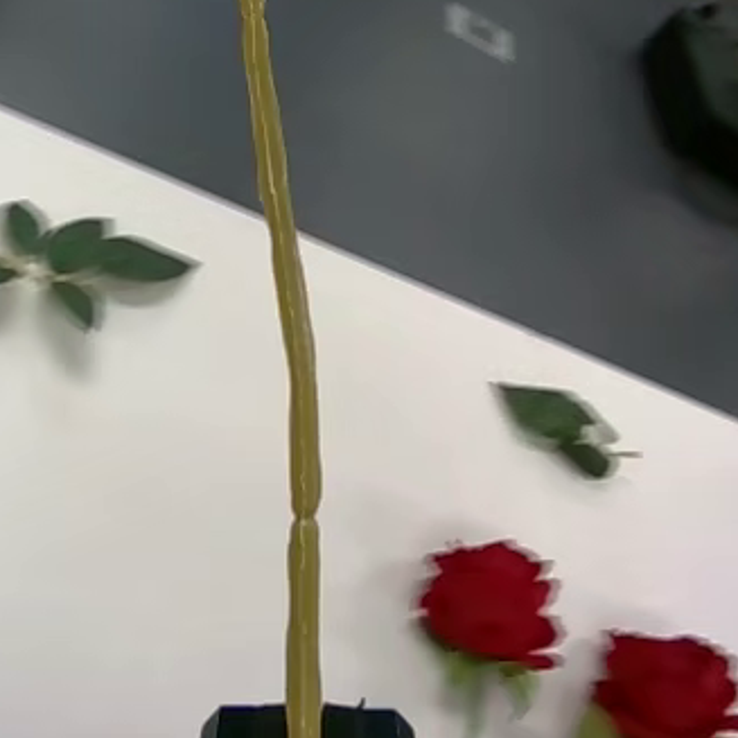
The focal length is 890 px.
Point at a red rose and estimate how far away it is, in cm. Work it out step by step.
Position in the image: (497, 599)
Edges: (424, 589), (542, 609)
Span in the image = √((542 - 424)² + (609 - 589)²) = 120 px
True span ≈ 6.6 cm
Distance from the camera = focal length × true span / span in the image = 890 × 6.6 / 120 = 49.0 cm
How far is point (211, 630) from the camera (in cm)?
46.3
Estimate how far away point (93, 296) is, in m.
0.547
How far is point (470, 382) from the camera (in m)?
0.663
